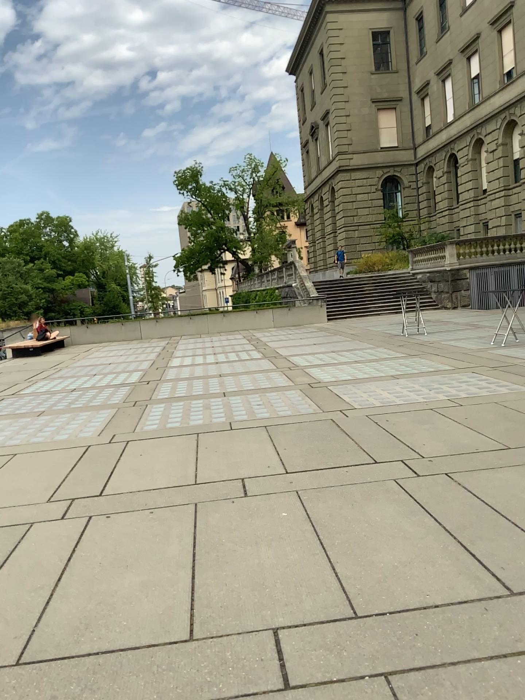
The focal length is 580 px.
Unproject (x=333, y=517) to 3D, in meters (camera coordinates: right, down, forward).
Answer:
(0.45, 1.08, 3.73)

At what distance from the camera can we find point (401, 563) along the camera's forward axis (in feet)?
10.0

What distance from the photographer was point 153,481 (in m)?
4.74

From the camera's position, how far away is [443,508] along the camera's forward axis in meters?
3.73

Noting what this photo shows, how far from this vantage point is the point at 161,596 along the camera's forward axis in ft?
9.60

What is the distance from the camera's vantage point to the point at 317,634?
8.22 ft

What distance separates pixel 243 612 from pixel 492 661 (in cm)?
109

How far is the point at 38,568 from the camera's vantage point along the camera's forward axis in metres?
3.33

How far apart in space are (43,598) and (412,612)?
6.04ft

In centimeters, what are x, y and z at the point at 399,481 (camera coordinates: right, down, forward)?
(100, 98, 427)

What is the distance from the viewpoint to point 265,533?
3.57m

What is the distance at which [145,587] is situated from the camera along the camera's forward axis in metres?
3.02

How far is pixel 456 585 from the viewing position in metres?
2.80

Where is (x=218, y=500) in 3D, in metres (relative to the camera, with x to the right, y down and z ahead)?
(-0.32, 1.10, 4.20)

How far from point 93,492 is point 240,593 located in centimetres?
209
